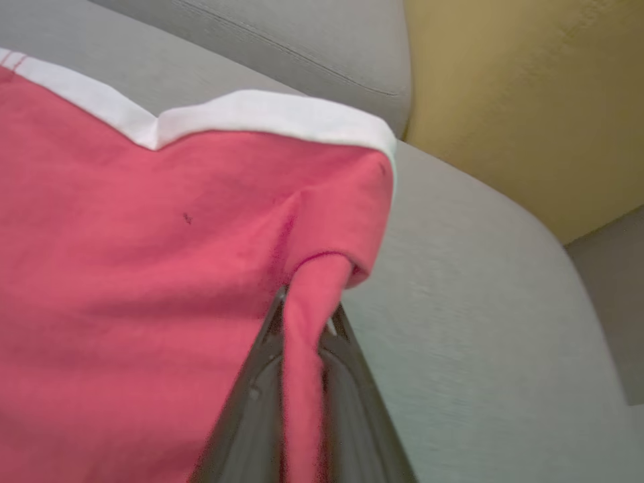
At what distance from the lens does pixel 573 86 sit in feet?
1.129

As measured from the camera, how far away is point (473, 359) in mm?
200

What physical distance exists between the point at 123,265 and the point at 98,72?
0.463 ft

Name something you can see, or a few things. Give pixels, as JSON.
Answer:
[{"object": "red fabric", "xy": [105, 234]}]

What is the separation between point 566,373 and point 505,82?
295 mm

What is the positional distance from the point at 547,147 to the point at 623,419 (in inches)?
11.13

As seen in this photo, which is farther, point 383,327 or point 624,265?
point 624,265

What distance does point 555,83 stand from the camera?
0.348 metres

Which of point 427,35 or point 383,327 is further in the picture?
point 427,35

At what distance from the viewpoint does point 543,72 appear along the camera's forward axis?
13.67 inches

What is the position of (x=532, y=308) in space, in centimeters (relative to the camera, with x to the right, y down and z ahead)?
(16.5, 5.3, 26.6)

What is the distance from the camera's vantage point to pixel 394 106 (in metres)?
0.460

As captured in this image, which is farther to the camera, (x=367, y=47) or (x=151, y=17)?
(x=367, y=47)

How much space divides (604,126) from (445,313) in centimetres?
31.7

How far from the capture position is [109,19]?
0.783 feet

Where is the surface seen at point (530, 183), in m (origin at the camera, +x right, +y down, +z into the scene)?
(0.259, -0.071, 0.431)

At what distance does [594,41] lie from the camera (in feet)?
1.042

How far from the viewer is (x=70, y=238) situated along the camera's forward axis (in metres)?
0.130
